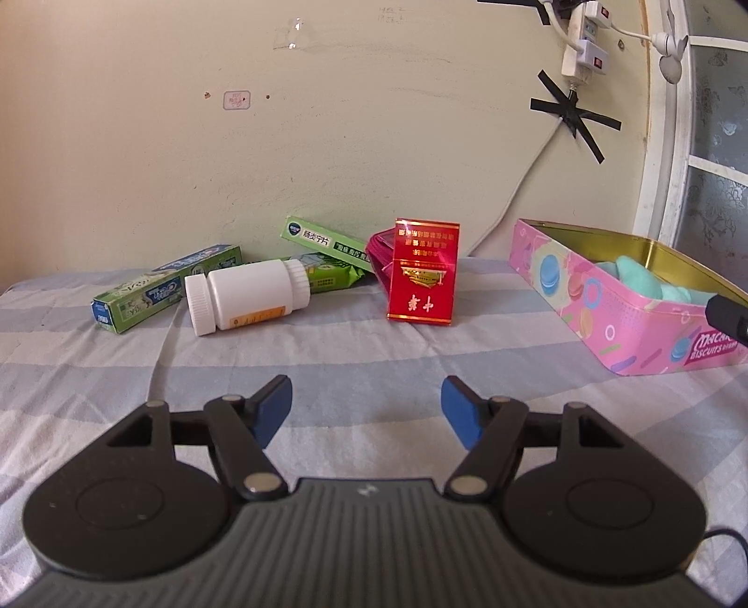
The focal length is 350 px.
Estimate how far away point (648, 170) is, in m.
0.499
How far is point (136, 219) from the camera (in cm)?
38.8
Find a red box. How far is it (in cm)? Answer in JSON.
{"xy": [424, 256], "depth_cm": 29.0}
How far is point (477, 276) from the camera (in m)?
0.430
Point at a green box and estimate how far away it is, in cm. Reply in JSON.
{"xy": [118, 309], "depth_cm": 25.6}
